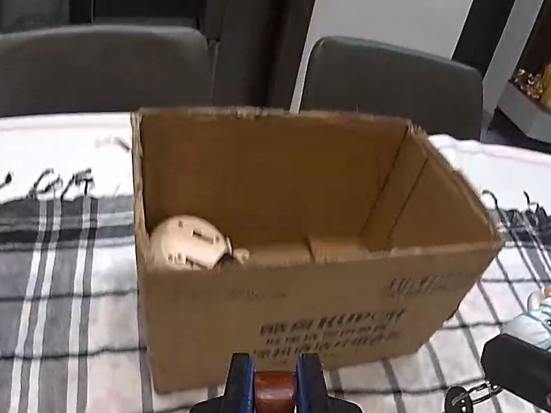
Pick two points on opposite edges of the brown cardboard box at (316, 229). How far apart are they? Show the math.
Real span ≈ 19.8 cm
Opposite edges: (306, 113), (328, 367)
Span in the image = √((328 - 306)² + (367 - 113)²) = 255 px
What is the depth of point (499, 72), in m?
2.482
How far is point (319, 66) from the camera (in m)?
0.641
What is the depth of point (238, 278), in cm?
21.2
